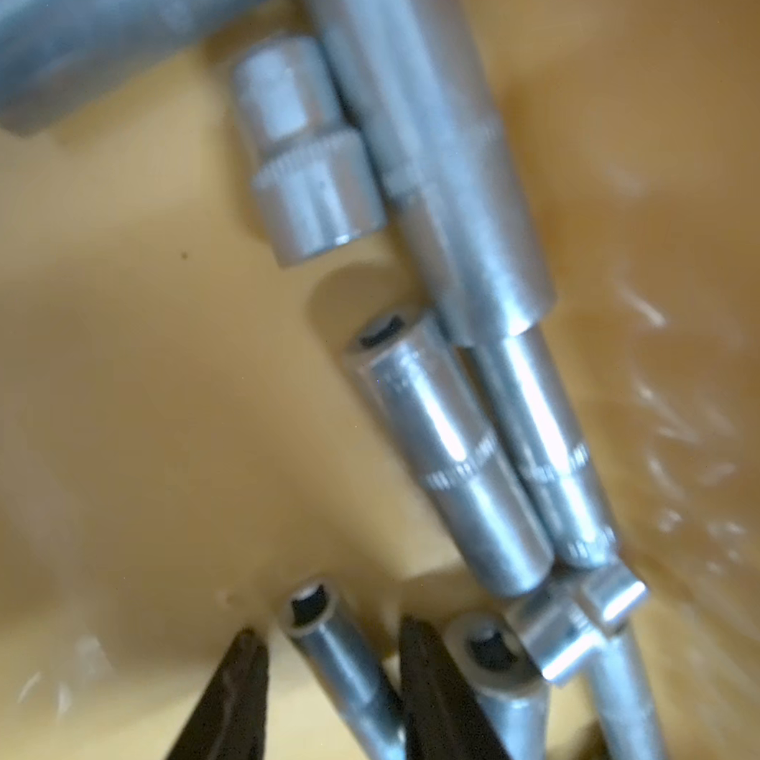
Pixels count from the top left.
The sockets is the target. How far do I shift sideways and vertically to align?
A: 1.7 centimetres right, 4.0 centimetres up
B: 1.7 centimetres right, 4.0 centimetres down
=> A
Measure the gap from the fingertips to the thin silver metal socket. I need it in cm.
=> 1.0 centimetres
